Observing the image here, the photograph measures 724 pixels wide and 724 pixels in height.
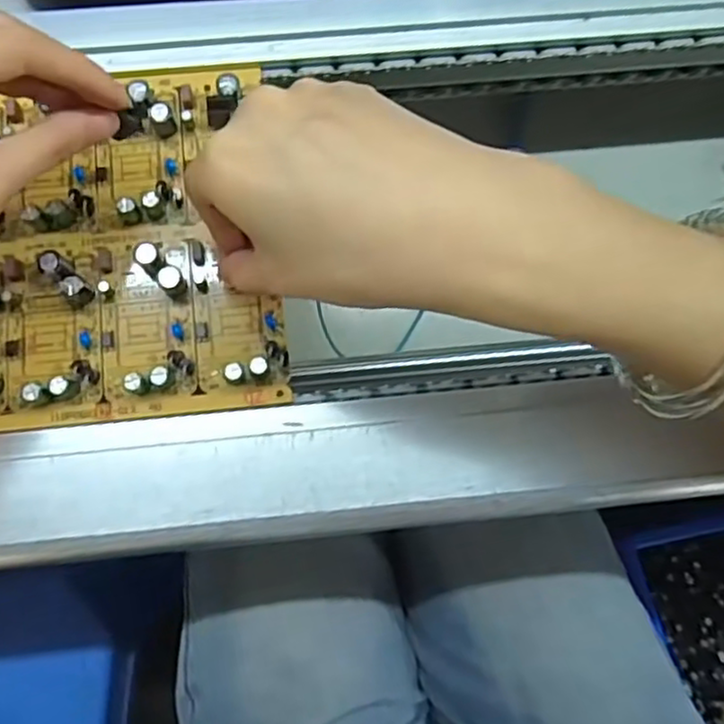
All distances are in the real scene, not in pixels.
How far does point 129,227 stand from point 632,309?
19.7 centimetres

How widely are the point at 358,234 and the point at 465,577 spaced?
33.5 centimetres

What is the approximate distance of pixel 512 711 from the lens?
0.477 m

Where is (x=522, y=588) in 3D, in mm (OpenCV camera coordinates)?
(92, 129, 457)

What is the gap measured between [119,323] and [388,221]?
146 millimetres

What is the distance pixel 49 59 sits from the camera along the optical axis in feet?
0.631

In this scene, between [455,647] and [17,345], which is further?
[455,647]

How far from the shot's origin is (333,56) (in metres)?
0.300

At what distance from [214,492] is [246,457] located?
0.057 feet

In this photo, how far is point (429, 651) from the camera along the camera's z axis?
1.674ft

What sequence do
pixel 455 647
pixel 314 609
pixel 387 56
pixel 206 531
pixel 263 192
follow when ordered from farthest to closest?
1. pixel 455 647
2. pixel 314 609
3. pixel 387 56
4. pixel 206 531
5. pixel 263 192

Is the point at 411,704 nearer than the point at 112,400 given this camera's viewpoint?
No

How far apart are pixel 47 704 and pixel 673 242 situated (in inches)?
20.38

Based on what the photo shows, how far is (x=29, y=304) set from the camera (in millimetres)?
276

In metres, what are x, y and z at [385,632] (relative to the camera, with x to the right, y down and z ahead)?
(0.011, 0.165, 0.481)

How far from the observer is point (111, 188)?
0.926 feet

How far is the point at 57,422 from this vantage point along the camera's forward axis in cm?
27.4

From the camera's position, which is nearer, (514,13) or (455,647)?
(514,13)

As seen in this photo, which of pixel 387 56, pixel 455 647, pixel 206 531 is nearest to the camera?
pixel 206 531

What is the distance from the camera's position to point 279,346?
11.30 inches

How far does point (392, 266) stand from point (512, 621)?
335 millimetres

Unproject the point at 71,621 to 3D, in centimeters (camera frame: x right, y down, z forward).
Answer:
(-21.0, 18.0, 51.8)

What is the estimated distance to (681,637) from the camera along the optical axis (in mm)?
1041
